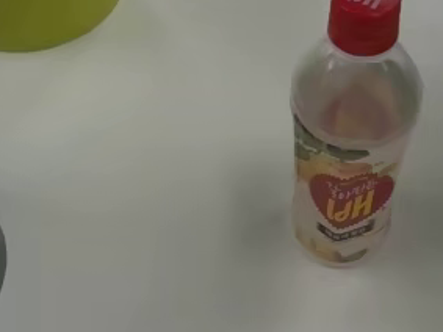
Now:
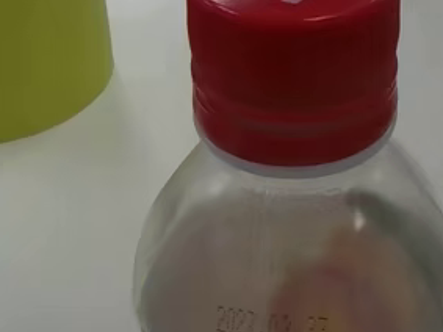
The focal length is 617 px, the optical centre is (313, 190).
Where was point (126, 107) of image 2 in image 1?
[143, 2]
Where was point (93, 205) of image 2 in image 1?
[153, 79]
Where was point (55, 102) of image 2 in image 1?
[96, 7]
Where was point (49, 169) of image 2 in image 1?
[110, 58]
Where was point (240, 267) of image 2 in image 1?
[349, 92]
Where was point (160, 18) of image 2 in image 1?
out of view
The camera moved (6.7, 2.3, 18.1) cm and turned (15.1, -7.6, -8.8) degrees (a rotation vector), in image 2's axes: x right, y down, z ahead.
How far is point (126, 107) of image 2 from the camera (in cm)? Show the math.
Same point in image 1: (143, 2)
Lens distortion: small
With the camera's turn undone = (143, 2) rotated by (-15.1, 7.6, 8.8) degrees = (251, 156)
Shift in x = 251 − 126 = 125 px
Pixels from centre = 251 − 313 = -62 px
Depth = (focal length × move right − pixels from centre × move ahead) ÷ shift = (617 × 6.7 − (-62) × 18.1) ÷ 125 = (4133.9 − (-1122.2)) ÷ 125 = 5256.1 ÷ 125 = 42.0 cm
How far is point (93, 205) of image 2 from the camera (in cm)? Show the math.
Same point in image 1: (153, 79)
Lens distortion: small
With the camera's turn undone = (153, 79) rotated by (-15.1, 7.6, 8.8) degrees = (246, 227)
Shift in x = 246 − 93 = 153 px
Pixels from centre = 246 − 313 = -67 px
Depth = (focal length × move right − pixels from centre × move ahead) ÷ shift = (617 × 6.7 − (-67) × 18.1) ÷ 153 = (4133.9 − (-1212.7)) ÷ 153 = 5346.6 ÷ 153 = 34.9 cm
